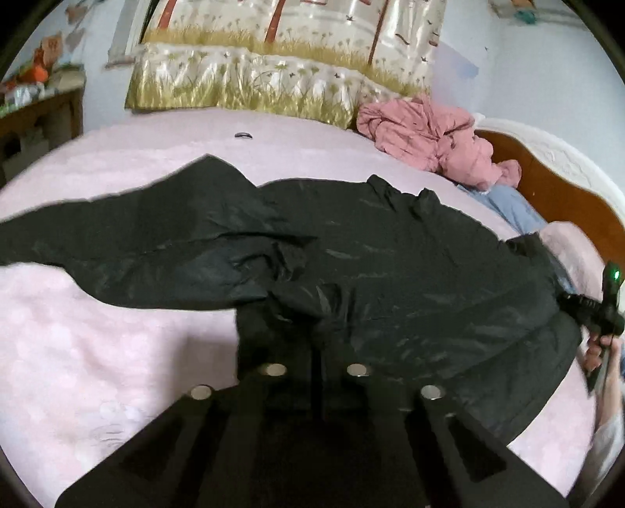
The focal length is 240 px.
What's the camera's distance to the point at (414, 203) (centimeters)? Format: JSON Answer: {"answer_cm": 41.8}
What's the difference between how far the point at (277, 131) is and how far the large black jacket at (391, 266) is from the camera (centimeters)? Format: JSON Answer: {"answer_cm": 46.1}
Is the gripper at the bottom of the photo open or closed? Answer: It isn't clear from this photo whether the gripper is open or closed.
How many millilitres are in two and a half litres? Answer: 2500 millilitres
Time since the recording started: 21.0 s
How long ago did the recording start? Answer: 21.0 s
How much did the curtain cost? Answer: Can't tell from the photo.
I need to know which is nearer the camera, the point at (414, 305) or the point at (426, 174). Format: JSON Answer: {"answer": "point at (414, 305)"}
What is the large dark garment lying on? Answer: It is lying on a bed with a pale pink cover.
